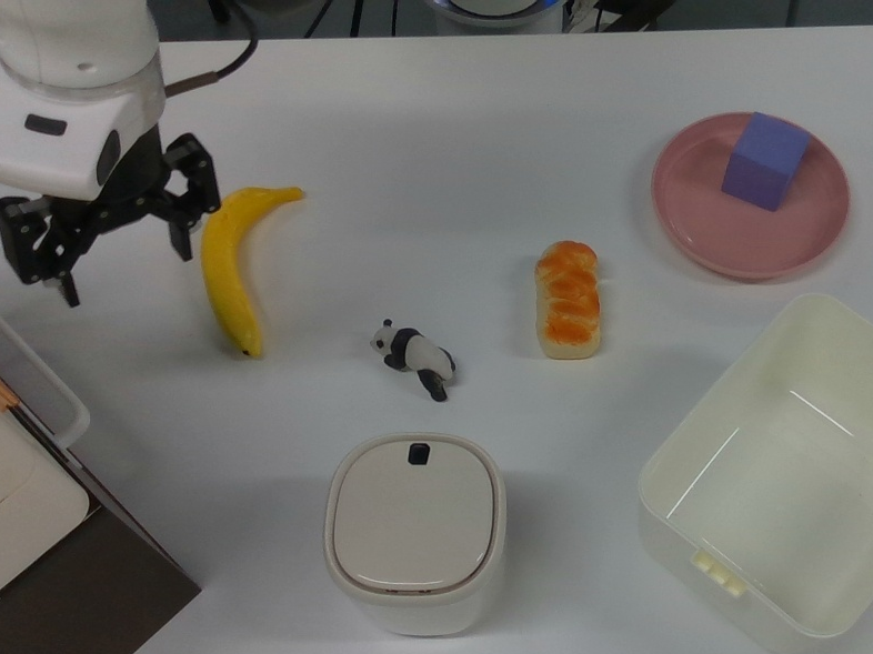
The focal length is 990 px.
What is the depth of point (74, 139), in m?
0.553
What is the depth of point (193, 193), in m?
0.738
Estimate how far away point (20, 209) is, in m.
0.638
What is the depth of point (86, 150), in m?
0.554
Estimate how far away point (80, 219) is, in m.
0.664
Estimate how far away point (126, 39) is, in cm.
55.0
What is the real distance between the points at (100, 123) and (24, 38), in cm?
5.4
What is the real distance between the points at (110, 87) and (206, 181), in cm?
15.7
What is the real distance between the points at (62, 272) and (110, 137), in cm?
16.6
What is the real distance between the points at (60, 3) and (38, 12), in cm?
1.3
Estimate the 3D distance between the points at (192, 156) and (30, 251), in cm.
12.4
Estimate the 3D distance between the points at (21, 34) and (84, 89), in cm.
3.9
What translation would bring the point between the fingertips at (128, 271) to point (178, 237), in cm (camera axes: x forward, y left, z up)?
0.6, -3.5, 2.7
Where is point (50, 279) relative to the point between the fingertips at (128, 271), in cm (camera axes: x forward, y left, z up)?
-4.9, 3.3, -1.2
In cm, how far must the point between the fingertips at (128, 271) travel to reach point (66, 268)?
6.4
